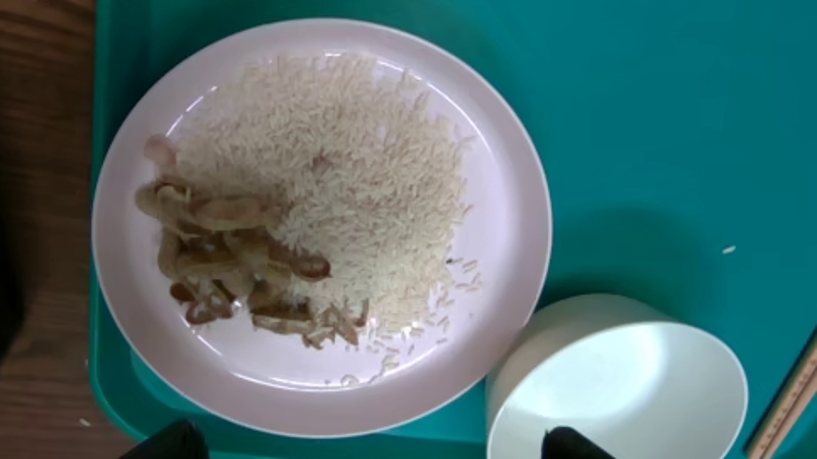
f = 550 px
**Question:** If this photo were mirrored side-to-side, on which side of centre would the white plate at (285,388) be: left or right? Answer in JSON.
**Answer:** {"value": "right"}

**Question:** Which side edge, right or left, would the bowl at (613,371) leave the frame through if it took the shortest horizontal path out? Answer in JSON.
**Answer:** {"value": "right"}

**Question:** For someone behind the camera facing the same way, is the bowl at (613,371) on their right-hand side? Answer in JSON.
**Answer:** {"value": "yes"}

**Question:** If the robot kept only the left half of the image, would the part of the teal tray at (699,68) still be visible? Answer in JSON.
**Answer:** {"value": "no"}

